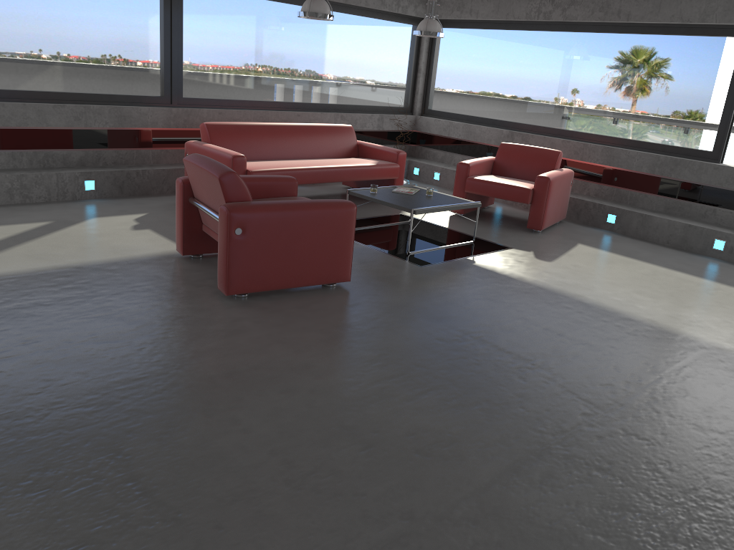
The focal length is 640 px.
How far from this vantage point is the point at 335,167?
739 centimetres

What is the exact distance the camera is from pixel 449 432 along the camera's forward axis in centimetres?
307

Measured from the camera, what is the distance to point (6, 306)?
4.01 metres

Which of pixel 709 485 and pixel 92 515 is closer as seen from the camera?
pixel 92 515

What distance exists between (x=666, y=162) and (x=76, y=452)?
23.8ft

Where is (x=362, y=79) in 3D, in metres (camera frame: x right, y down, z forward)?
(-0.07, -2.97, 9.64)

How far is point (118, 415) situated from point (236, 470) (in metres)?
0.71

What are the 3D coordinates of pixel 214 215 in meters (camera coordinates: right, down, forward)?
(-1.11, -0.43, 4.62)

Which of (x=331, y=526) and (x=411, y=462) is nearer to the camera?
(x=331, y=526)

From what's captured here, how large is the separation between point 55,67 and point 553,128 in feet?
20.5

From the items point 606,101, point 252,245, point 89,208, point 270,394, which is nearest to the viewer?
point 270,394

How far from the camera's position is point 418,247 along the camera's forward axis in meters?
6.29

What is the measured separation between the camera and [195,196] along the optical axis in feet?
16.6

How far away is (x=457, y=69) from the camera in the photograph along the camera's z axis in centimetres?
993

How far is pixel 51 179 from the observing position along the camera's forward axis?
6602 mm

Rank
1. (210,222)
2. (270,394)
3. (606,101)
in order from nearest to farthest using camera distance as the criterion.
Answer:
(270,394)
(210,222)
(606,101)

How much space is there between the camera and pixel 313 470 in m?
2.69

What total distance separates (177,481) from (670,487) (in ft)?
6.97

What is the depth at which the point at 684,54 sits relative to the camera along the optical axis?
24.6 ft

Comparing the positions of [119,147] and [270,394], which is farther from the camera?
[119,147]

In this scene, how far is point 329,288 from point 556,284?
6.72 ft

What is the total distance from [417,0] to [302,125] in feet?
10.8

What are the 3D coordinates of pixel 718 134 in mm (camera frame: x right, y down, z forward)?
(4043, -1620, 7309)
